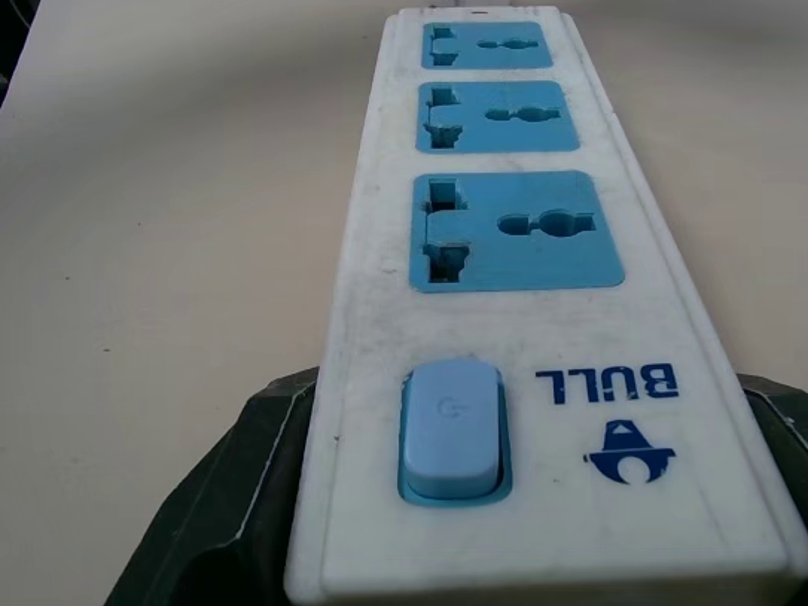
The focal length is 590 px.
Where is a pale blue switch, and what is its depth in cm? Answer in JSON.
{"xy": [451, 445], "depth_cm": 6.4}
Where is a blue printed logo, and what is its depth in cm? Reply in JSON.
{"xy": [622, 442], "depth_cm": 6.7}
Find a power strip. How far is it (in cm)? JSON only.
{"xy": [537, 460], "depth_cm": 6.6}
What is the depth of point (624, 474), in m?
0.064
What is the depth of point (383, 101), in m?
0.133
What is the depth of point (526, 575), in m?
0.059
